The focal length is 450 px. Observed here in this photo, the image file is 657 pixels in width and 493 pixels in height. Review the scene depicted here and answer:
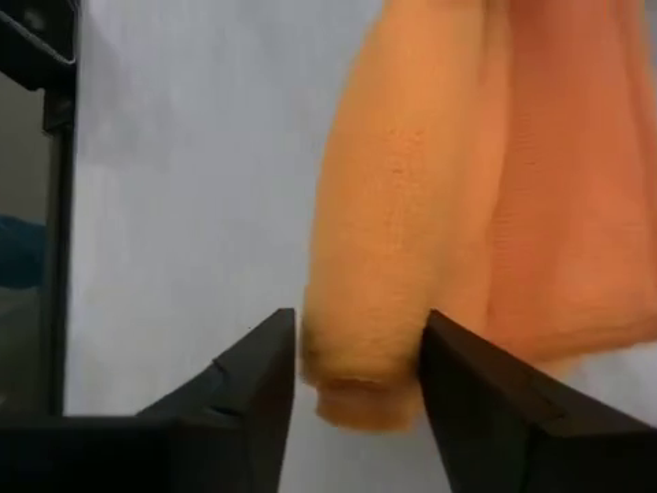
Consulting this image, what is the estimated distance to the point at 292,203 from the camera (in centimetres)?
16.5

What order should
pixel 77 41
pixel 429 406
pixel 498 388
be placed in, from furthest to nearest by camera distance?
pixel 77 41 > pixel 429 406 > pixel 498 388

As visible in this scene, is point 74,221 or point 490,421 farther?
point 74,221

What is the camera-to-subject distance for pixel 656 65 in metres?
0.15

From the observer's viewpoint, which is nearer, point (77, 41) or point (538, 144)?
point (538, 144)

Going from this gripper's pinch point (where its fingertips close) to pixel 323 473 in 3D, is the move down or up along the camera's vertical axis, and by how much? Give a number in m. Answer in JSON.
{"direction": "down", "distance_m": 0.050}

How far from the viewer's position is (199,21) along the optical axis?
0.675ft

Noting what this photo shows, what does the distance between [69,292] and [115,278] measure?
0.02m

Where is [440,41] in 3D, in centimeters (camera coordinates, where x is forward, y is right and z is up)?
(10.4, 2.6, 4.8)

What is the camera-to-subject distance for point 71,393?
165mm

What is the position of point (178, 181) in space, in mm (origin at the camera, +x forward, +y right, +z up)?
(181, -62, 27)

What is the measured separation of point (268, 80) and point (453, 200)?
4.50 inches

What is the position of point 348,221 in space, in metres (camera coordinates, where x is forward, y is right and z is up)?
(0.098, 0.004, 0.006)

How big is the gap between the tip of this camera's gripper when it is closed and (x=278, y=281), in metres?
0.06

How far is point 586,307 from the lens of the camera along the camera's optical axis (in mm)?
120

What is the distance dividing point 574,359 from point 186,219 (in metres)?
0.14

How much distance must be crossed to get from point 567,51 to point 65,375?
20.8cm

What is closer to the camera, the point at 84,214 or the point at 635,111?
the point at 635,111

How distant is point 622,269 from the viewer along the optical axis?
12.2 cm

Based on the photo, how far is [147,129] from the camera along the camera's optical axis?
0.19m

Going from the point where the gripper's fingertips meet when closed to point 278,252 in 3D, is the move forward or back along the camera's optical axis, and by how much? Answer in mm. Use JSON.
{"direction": "forward", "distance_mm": 52}

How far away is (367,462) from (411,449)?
14 millimetres

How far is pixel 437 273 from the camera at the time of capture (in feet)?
0.33

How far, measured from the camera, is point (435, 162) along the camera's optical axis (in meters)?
0.10

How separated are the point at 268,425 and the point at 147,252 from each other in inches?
4.86

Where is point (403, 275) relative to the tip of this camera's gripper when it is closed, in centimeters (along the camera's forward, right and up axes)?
(-1.6, 0.8, 1.3)

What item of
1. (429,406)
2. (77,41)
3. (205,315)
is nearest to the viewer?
(429,406)
